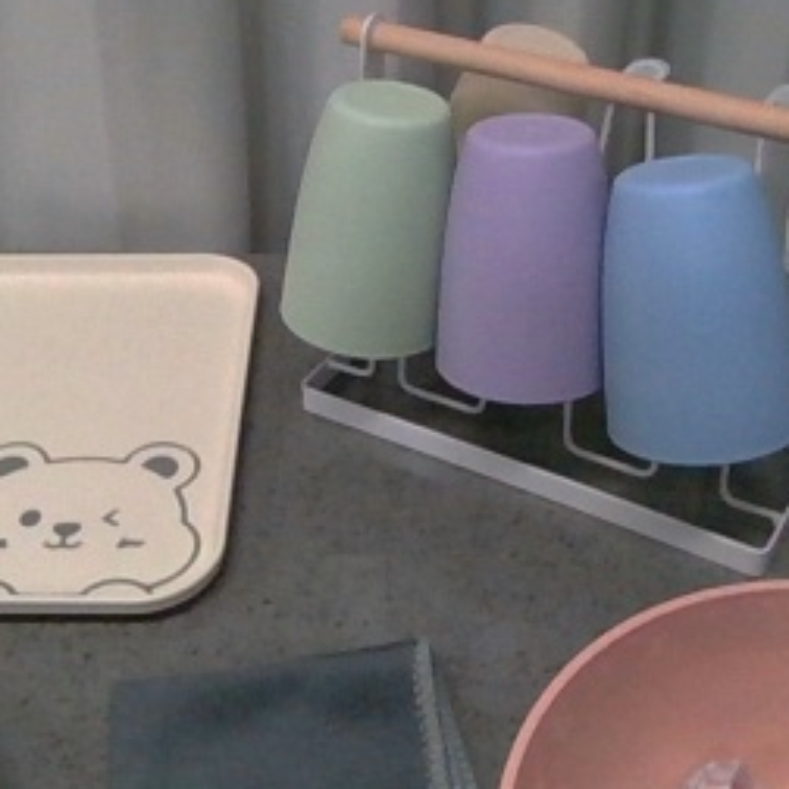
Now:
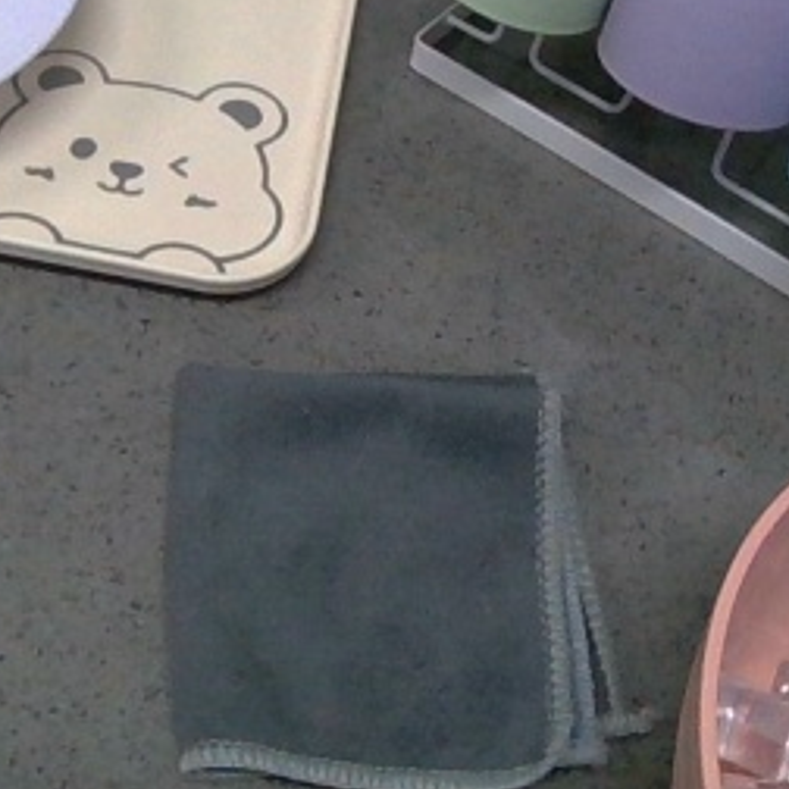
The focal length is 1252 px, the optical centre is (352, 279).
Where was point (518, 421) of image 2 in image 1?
[397, 676]
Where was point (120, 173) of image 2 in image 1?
[62, 532]
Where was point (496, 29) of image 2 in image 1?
[369, 365]
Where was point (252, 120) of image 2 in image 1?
[170, 470]
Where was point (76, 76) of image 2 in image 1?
[22, 462]
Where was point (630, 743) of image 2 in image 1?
out of view
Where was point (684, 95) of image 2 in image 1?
[503, 384]
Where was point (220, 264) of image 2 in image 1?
[149, 590]
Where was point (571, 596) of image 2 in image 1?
out of view
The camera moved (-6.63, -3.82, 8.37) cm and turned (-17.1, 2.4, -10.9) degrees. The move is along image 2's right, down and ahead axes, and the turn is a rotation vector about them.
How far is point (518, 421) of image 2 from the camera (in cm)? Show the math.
In image 1: (397, 676)
Lens distortion: small
With the camera's turn undone = (397, 676) rotated by (17.1, -2.4, 10.9) degrees = (306, 288)
Shift in x = 306 - 518 = -212 px
Pixels from centre = 306 - 352 = -46 px
Depth = (focal length · move right - pixels from centre · move ahead) / shift = (1252 · (-6.63) - (-46) · 8.37) / (-212) = (-8300.76 - (-385.02)) / (-212) = -7915.74 / (-212) = 37.3 cm
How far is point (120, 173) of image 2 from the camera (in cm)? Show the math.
In image 1: (62, 532)
Lens distortion: small
With the camera's turn undone = (62, 532) rotated by (17.1, -2.4, 10.9) degrees = (2, 93)
Shift in x = 2 - 120 = -118 px
Pixels from centre = 2 - 352 = -350 px
Depth = (focal length · move right - pixels from centre · move ahead) / shift = (1252 · (-6.63) - (-350) · 8.37) / (-118) = (-8300.76 - (-2929.5)) / (-118) = -5371.26 / (-118) = 45.5 cm
